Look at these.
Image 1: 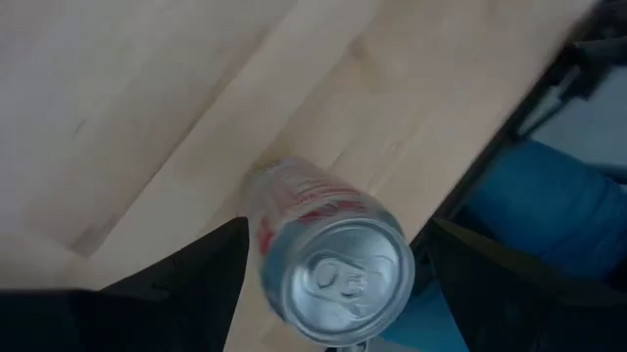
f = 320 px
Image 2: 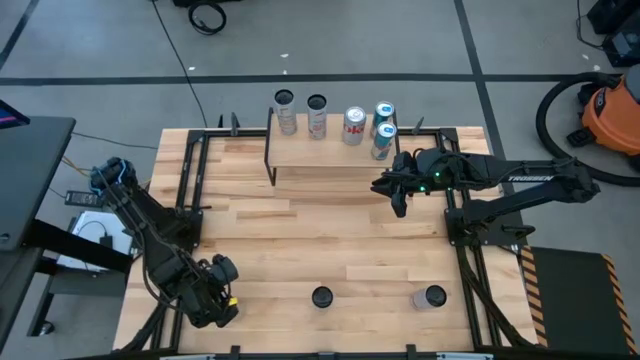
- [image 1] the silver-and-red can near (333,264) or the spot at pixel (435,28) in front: the silver-and-red can near (333,264)
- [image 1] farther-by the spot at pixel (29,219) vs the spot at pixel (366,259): 72 millimeters
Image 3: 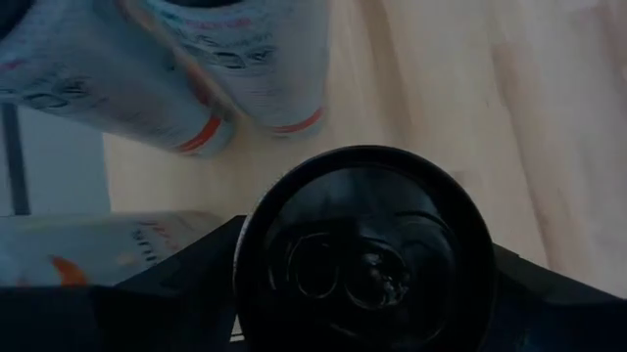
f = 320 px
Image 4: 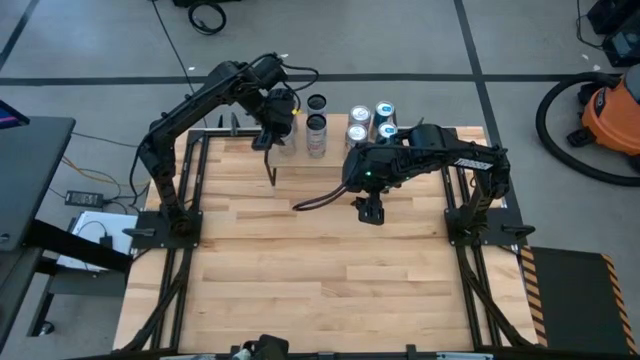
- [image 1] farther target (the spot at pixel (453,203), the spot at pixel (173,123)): the spot at pixel (453,203)
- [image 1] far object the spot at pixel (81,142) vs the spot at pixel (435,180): the spot at pixel (435,180)
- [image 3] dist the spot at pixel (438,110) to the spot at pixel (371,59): 100 millimeters
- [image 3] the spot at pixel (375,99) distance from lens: 376 millimeters
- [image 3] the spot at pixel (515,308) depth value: 63 millimeters
